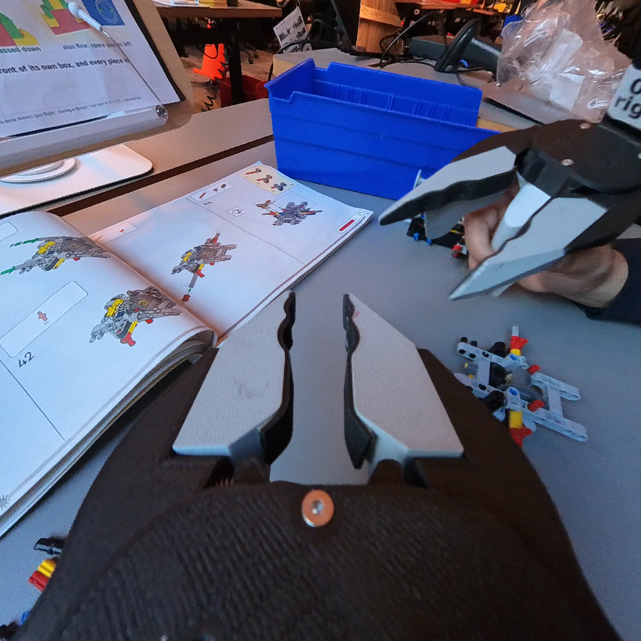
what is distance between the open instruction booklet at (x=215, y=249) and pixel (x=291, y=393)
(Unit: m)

0.229 meters

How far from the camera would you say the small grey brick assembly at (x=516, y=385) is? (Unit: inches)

7.4 inches

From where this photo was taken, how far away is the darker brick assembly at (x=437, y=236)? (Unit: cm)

22.9 centimeters

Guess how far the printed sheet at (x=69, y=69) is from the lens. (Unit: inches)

9.8 inches

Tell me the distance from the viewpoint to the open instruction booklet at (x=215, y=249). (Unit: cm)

27.0 centimeters

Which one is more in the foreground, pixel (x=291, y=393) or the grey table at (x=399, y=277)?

Pixel (x=291, y=393)

